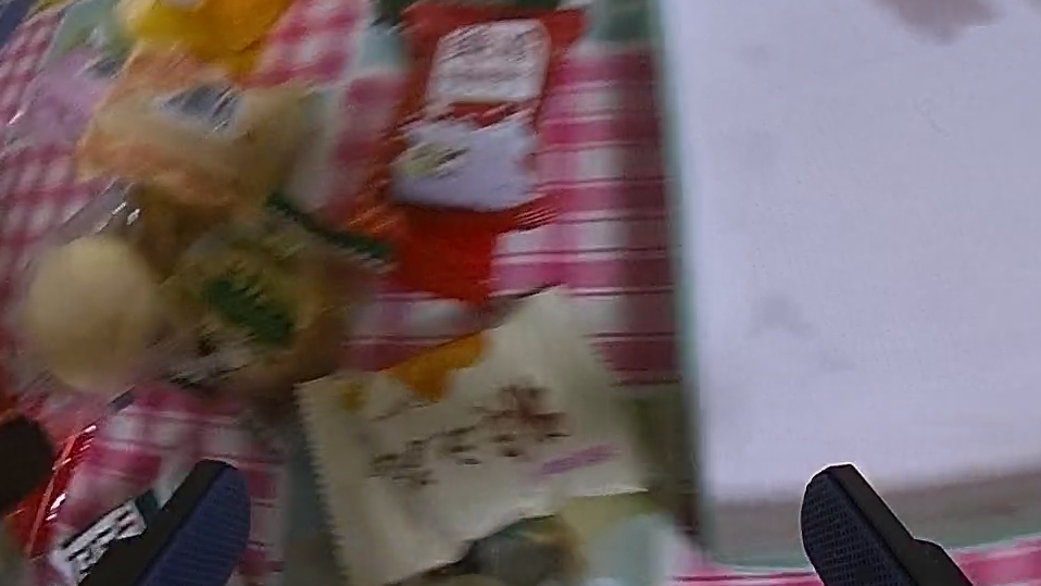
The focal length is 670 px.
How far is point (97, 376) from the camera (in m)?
0.20
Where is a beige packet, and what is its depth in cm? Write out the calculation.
Pixel: (468, 438)
Edge pixels: (432, 348), (500, 527)
Size in pixels = √((500 − 432)² + (527 − 348)²) = 191 px
Physical size ≈ 5.1 cm
Distance from the camera = focal length × physical size / size in pixels = 670 × 5.1 / 191 = 17.9 cm
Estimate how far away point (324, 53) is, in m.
0.26
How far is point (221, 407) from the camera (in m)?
0.21
